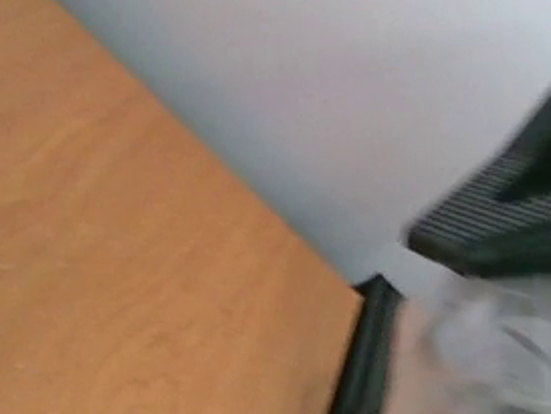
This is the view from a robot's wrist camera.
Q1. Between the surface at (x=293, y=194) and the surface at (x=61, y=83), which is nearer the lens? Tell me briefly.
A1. Looks like the surface at (x=61, y=83).

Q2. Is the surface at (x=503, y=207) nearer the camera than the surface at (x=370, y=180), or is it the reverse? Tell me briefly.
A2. The surface at (x=503, y=207) sits closer.

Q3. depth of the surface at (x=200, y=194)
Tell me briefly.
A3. Depth: 76.0 cm.

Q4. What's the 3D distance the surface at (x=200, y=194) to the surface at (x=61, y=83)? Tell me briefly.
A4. 16.2 cm

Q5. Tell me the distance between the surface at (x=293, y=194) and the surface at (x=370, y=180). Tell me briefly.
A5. It's about 8.8 cm.

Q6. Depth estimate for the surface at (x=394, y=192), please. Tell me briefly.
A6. Its depth is about 84.3 cm.

